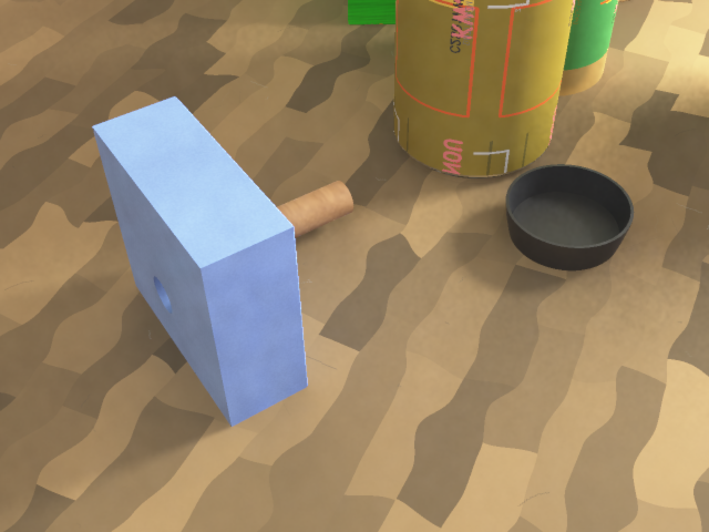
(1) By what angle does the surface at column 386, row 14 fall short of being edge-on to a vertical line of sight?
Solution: Around 0 degrees
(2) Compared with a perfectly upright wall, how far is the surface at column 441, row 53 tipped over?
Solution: Around 0 degrees
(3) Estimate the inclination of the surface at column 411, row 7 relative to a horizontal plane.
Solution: Around 90 degrees
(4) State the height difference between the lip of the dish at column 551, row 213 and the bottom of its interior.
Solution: Around 0.013 m
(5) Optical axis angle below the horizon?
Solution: Around 45 degrees
